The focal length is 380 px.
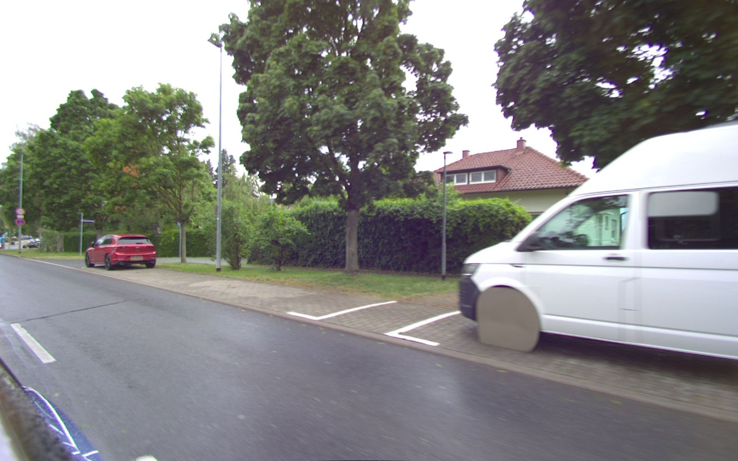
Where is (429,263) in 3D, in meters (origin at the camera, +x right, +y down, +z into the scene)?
(2.61, 1.31, 15.09)

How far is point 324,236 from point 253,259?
7.18 m

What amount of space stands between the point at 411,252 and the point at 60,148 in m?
26.5

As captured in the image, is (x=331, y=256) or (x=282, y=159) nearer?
(x=282, y=159)

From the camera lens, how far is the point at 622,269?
12.9 feet

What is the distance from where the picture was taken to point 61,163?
87.1 feet

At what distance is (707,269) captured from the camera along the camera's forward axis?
3497mm

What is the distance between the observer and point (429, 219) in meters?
14.5

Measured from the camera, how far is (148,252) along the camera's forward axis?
16.1 metres

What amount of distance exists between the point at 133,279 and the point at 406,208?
387 inches

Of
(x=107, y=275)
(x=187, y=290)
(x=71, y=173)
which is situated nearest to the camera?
(x=187, y=290)

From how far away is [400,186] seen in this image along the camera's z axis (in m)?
9.04

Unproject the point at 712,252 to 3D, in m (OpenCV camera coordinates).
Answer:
(3.18, 0.20, 3.49)

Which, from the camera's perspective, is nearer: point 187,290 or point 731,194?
point 731,194

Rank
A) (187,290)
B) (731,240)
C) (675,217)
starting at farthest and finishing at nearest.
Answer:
(187,290) > (675,217) > (731,240)

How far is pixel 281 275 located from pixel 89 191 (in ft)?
75.9

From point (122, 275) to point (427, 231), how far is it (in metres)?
11.1

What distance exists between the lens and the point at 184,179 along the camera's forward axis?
1890cm

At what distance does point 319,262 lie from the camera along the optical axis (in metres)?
19.1

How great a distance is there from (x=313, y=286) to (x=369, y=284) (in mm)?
1573

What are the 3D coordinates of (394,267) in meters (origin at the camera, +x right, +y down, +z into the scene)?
(1.29, 1.55, 15.95)

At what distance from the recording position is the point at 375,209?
1602 cm

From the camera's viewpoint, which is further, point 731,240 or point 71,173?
point 71,173
